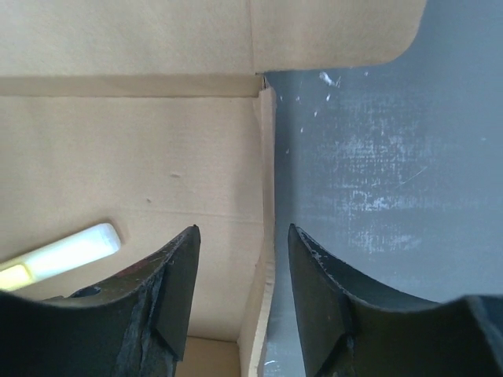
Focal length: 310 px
Question: Ignoring the half of the frame that the lid seen at column 56, row 37 is in, which half remains to look at, left or right?
Answer: right

Question: If I add a logo on one half, which half keeps it off the lid seen at column 56, row 37, right or left?
Answer: right

Question: Turn this picture through a full turn: is the cardboard seen at column 137, row 107 then on the right or left of it?
Answer: left

Question: To move the cardboard seen at column 137, row 107 farther from the frame's centre, would a left or right pan of the camera help?
Answer: right

